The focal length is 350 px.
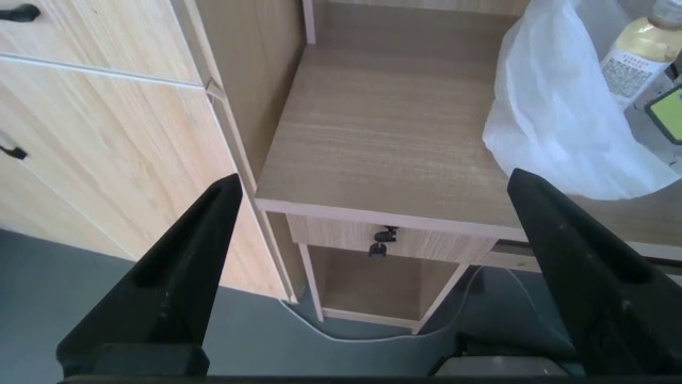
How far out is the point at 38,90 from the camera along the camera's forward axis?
436 millimetres

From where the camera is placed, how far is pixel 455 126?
492 mm

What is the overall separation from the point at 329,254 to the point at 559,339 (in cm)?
69.3

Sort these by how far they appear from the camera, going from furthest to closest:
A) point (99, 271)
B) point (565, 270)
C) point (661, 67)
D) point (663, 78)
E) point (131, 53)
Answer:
point (99, 271), point (663, 78), point (661, 67), point (131, 53), point (565, 270)

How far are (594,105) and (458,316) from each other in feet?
2.624

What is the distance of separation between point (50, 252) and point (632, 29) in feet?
5.142

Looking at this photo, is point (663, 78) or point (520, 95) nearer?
point (520, 95)

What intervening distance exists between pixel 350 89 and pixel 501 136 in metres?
0.228

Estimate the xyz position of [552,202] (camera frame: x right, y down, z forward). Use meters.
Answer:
(0.065, 0.001, 0.109)

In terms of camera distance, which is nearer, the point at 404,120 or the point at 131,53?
the point at 131,53

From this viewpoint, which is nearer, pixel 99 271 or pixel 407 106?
pixel 407 106

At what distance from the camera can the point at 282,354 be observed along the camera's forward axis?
3.243 feet

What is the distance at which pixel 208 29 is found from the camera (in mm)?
336

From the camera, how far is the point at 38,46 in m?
0.373

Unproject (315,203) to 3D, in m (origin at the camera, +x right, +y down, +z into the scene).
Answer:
(-0.031, 0.004, 0.418)

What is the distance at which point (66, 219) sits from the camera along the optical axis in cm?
84.3

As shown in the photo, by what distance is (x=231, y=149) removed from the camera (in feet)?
1.490

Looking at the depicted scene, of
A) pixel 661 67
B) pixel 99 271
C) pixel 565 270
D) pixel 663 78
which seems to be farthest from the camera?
pixel 99 271

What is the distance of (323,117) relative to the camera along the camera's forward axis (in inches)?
19.57

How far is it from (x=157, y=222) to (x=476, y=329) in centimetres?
87.9

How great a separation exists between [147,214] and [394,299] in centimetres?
62.4

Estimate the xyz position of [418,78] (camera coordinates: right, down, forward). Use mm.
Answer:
(118, -188, 550)

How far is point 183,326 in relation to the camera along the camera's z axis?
0.087m
